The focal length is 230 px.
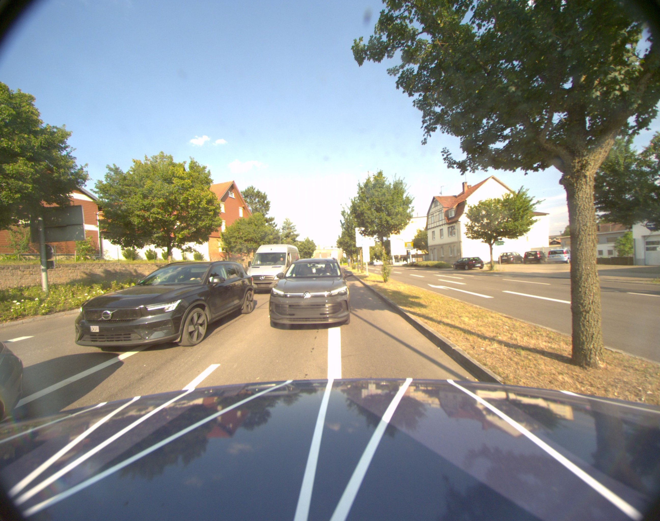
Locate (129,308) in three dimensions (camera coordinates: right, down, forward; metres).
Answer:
(-3.24, 0.73, 3.74)

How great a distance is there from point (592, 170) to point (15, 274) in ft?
81.0

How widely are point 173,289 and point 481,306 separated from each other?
9.10m

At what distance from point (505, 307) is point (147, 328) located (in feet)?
29.9

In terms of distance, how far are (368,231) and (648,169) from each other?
12.9 m

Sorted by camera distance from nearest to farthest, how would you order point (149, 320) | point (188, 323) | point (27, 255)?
point (149, 320)
point (188, 323)
point (27, 255)

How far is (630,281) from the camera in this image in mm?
11963

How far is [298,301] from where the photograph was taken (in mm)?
4679

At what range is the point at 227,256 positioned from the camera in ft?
116

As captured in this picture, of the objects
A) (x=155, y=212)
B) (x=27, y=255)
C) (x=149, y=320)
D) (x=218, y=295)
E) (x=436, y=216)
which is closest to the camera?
(x=149, y=320)

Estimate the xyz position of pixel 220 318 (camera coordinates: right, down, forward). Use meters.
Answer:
(-2.56, 1.29, 5.36)

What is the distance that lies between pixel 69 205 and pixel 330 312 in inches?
462

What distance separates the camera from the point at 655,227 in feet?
35.8

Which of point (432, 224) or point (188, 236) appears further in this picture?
point (432, 224)

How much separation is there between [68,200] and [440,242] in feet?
136

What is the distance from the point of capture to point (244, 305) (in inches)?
265

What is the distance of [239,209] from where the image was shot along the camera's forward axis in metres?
38.1

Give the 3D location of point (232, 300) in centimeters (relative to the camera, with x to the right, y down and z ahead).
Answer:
(-257, 97, 604)

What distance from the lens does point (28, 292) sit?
8761mm

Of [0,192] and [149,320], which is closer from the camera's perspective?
[149,320]

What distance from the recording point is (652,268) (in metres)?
17.1

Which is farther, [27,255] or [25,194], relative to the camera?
[27,255]

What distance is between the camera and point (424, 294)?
971 cm
